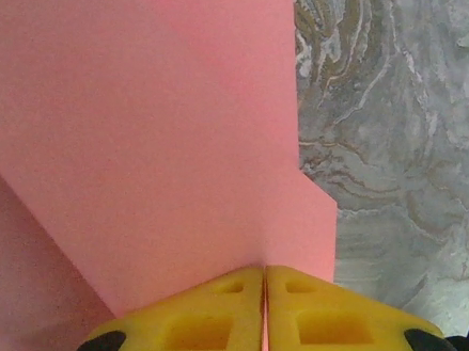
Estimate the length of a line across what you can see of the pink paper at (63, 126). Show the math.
True size ≈ 3.5 cm
Edge pixels: (4, 178), (173, 33)
Apparent size = √((173 - 4)² + (178 - 33)²) = 223 px
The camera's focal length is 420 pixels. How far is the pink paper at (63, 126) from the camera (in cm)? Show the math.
Depth = focal length × true size / apparent size = 420 × 3.5 / 223 = 6.6 cm
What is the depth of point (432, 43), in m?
0.146
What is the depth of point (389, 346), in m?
0.059
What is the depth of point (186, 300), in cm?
7.3
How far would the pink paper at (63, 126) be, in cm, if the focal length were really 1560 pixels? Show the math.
Depth = focal length × true size / apparent size = 1560 × 3.5 / 223 = 24.5 cm
